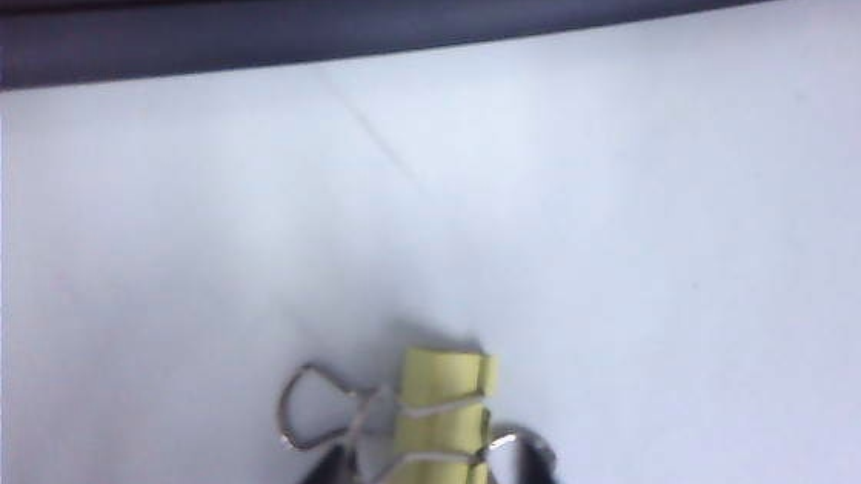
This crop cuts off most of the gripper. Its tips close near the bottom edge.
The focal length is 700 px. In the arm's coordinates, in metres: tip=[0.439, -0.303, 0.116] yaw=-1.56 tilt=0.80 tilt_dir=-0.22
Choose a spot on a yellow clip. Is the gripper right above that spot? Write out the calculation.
Yellow clip: pixel (442, 430)
Where the gripper would land: (416, 445)
Error right in the picture ~ 0.004 m
Error up in the picture ~ 0.003 m
Picture right, in the arm's axes = (cos(yaw), sin(yaw)) = (cos(-1.56), sin(-1.56)) = (0.011, -1.000)
Picture up, in the arm's axes = (-sin(yaw), cos(yaw)) = (1.000, 0.011)
Move = error right * picture right + error up * picture up = 0.004 * (0.011, -1.000) + 0.003 * (1.000, 0.011) = (0.003, -0.004) m
Goal = tip + move = (0.439, -0.303) + (0.003, -0.004) = (0.442, -0.307) m
Distance to move = sqrt(0.003**2 + (-0.004)**2) = 0.005 m
Lined up (within 0.02 m)? 0.005 < 0.02, so yes
